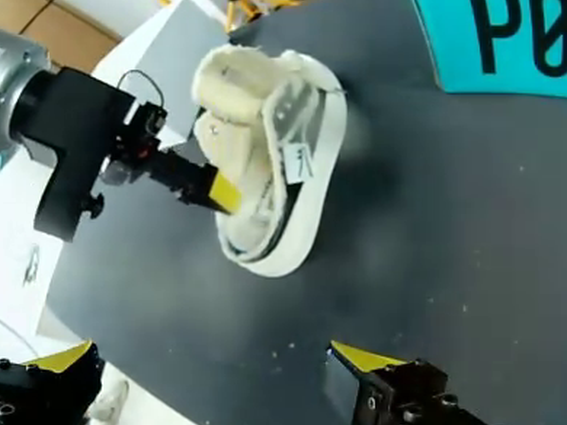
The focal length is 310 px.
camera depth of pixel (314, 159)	11 inches.
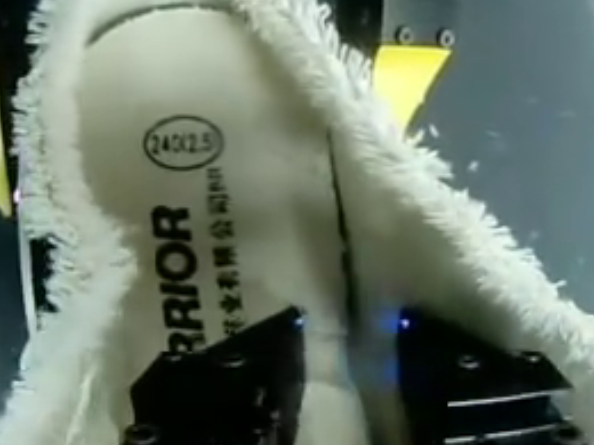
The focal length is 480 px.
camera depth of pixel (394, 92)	4 inches.
